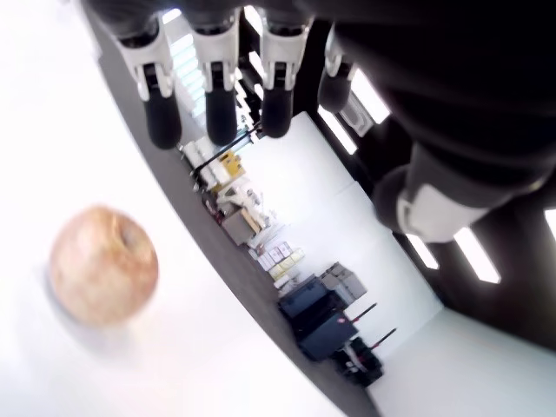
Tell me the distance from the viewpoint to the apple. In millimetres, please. 192 millimeters.
